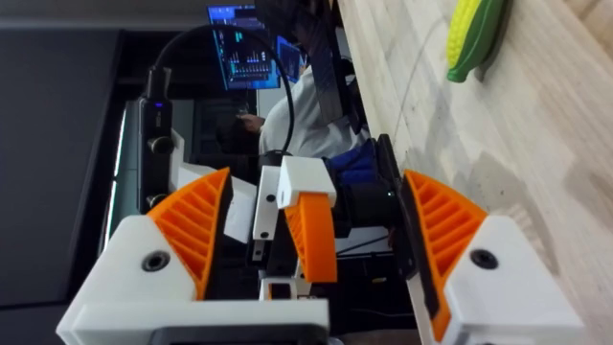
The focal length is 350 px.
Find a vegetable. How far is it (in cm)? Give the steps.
Position in the image: (474, 34)
Edges: (449, 32), (493, 44)
Size in the image = sqrt((493 - 449)^2 + (44 - 32)^2) = 46 px
Actual size ≈ 3.4 cm
Depth = focal length * actual size / size in the image = 350 * 3.4 / 46 = 25.9 cm
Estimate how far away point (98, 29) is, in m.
2.395
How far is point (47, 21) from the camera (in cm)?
230.7
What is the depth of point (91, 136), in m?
2.256
